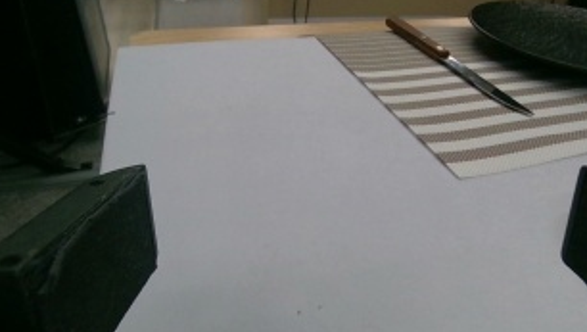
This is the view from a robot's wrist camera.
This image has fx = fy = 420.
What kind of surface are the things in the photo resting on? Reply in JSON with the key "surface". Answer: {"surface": "table"}
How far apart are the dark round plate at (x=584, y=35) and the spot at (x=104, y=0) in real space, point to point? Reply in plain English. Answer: Roughly 2993 millimetres.
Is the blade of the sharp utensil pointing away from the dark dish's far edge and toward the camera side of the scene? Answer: Yes, toward the camera side.
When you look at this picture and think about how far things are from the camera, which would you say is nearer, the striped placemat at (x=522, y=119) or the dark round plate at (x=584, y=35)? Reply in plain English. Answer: That would be the striped placemat.
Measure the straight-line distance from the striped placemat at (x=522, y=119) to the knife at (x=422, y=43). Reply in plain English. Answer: roughly 138 millimetres
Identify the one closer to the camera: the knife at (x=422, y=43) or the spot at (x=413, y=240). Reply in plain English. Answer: Should be the spot at (x=413, y=240).
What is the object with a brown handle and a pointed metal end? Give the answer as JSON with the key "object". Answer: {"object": "knife"}
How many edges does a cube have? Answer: A cube has 12 edges.
